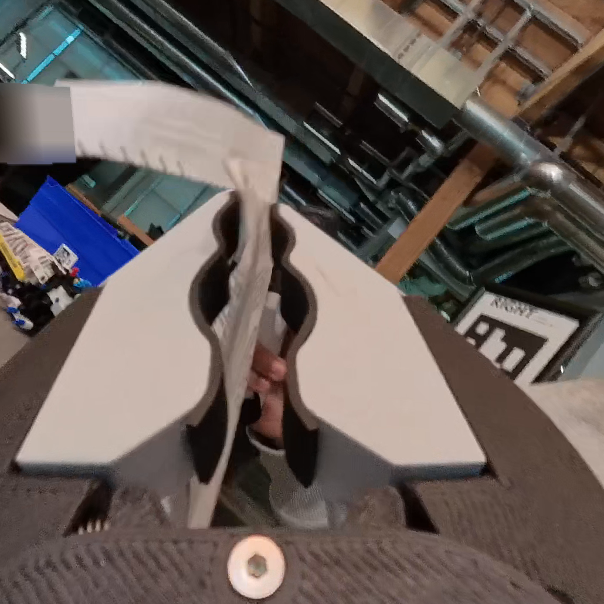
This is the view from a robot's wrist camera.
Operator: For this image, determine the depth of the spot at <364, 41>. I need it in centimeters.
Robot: Somewhere near 279.5 cm.
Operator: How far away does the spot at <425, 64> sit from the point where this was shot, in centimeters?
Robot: Somewhere near 277.7 cm.
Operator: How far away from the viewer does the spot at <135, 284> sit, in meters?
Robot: 0.094 m, roughly.
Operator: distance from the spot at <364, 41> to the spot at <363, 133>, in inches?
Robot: approx 81.6 in
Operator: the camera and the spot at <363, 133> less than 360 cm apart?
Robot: no
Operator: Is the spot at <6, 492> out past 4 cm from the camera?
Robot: yes
